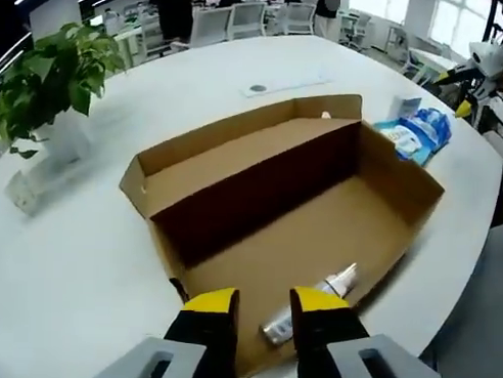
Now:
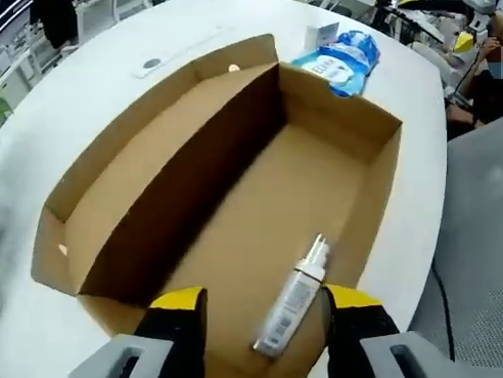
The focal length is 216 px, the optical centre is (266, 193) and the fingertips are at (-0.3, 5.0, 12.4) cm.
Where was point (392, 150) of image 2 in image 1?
[429, 210]
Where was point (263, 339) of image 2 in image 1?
[274, 326]
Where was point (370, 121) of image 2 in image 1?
[418, 185]
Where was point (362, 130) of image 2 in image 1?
[410, 191]
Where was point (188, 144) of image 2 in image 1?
[272, 159]
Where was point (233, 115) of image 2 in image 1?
[314, 152]
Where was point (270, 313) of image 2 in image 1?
[285, 308]
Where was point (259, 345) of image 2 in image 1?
[269, 330]
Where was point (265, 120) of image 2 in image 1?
[338, 165]
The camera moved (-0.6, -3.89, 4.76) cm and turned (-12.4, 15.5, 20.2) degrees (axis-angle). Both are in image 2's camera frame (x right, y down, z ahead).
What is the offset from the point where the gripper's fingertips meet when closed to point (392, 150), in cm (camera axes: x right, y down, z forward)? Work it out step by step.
Same point in image 1: (429, 210)
Lens distortion: too large to triangulate
Depth by eye ≈ 18.5 cm
Right of the camera ≈ 12.4 cm
Down from the camera ≈ -4.3 cm
Offset = (right, down, depth) - fingertips = (12.4, -4.3, 18.5) - (-0.3, 5.0, 12.4) = (12.7, -9.3, 6.1) cm
Between the fingers? no
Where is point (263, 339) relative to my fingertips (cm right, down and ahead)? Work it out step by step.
Same point in image 1: (274, 326)
Lens distortion: too large to triangulate
Depth by eye ≈ 14.8 cm
Right of the camera ≈ -0.3 cm
Down from the camera ≈ 12.0 cm
Offset = (right, down, depth) - fingertips = (-0.3, 12.0, 14.8) - (-0.3, 5.0, 12.4) = (0.0, 7.0, 2.4) cm
Between the fingers? no
